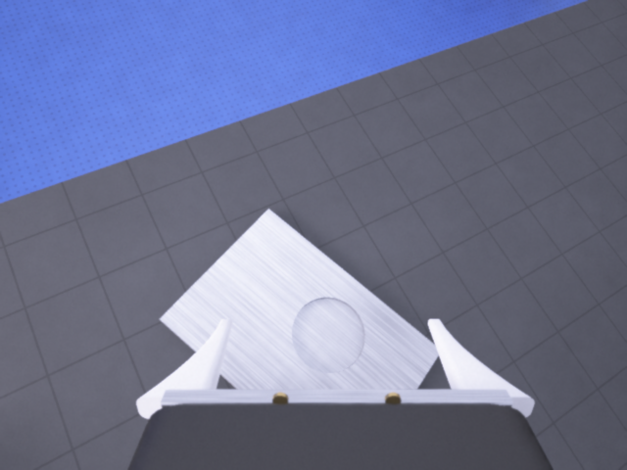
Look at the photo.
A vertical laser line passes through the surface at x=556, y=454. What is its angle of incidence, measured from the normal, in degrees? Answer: 0
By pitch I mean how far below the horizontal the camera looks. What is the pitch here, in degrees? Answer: 67
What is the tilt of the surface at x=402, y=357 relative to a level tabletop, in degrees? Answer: 0
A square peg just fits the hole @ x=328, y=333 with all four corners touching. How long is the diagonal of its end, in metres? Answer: 0.04
